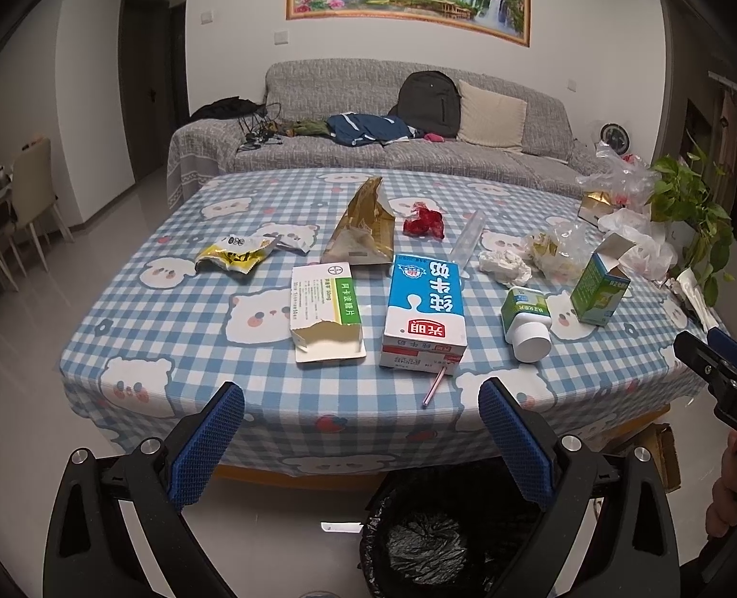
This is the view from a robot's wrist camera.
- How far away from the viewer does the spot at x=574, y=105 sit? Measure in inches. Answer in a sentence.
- From the viewpoint of this photo, the spot at x=574, y=105 is 54.8 inches away.
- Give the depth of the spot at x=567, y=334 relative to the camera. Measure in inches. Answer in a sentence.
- The camera sees the spot at x=567, y=334 at a depth of 11.0 inches.
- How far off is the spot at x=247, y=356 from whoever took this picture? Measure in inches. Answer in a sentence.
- Along the camera's viewing axis, the spot at x=247, y=356 is 9.5 inches out.
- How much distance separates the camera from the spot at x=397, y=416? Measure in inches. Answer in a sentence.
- The z-distance from the camera to the spot at x=397, y=416 is 8.3 inches.
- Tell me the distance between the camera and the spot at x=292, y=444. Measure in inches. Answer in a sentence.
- The estimated depth of the spot at x=292, y=444 from the camera is 9.3 inches.
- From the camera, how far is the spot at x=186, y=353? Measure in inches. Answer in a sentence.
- The depth of the spot at x=186, y=353 is 9.3 inches.
